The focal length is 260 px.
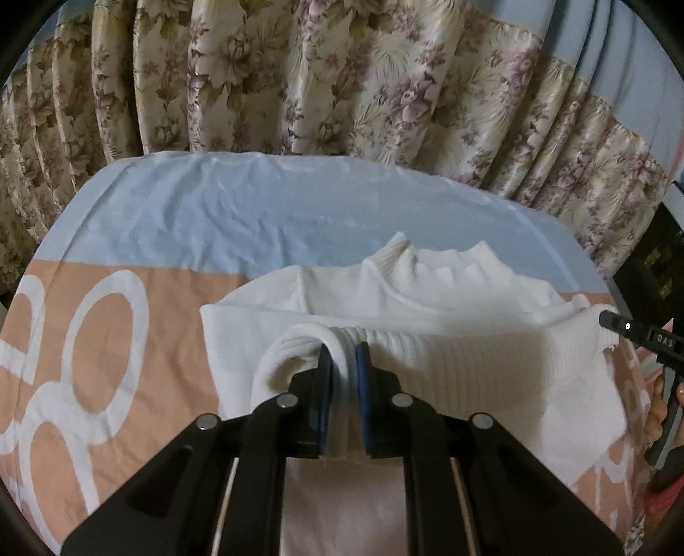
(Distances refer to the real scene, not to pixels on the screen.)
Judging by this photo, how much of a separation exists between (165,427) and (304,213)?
24.4cm

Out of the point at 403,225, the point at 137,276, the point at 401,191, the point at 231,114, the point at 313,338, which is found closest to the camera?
the point at 313,338

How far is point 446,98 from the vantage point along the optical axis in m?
0.482

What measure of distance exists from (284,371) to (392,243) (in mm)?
171

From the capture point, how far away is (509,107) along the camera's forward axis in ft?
1.315

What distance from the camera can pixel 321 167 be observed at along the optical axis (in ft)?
1.147

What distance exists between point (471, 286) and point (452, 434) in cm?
21.7

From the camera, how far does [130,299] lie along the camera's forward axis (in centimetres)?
17.2

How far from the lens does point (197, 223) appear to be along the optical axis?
239 mm

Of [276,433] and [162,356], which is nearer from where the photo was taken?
[276,433]

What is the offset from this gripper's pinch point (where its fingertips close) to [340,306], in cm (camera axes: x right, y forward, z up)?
(-0.1, 7.5, 1.4)

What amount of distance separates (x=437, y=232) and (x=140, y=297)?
0.331 meters

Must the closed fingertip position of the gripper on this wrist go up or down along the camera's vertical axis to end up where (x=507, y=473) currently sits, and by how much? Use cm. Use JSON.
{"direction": "down", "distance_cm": 1.7}

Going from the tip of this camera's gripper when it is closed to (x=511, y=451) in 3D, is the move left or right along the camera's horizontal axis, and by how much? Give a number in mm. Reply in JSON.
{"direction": "right", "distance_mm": 47}

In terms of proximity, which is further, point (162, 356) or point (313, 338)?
point (162, 356)

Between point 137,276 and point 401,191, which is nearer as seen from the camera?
point 137,276

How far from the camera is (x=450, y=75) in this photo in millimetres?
432

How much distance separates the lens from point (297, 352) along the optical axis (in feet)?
0.395

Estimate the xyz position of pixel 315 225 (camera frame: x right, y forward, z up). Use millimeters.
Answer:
(-28, 273, 58)

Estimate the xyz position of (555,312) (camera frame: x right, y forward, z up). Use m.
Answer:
(0.236, 0.219, -0.035)

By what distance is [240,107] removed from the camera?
451mm

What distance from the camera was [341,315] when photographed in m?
0.201

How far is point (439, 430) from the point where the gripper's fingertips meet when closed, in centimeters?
7.4

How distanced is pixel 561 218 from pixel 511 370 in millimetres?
863

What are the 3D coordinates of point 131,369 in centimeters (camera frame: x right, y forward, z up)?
(-15.5, 13.9, -6.5)

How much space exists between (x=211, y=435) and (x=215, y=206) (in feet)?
0.852

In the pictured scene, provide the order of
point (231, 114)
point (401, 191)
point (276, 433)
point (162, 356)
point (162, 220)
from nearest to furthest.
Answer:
point (276, 433) < point (162, 356) < point (162, 220) < point (401, 191) < point (231, 114)
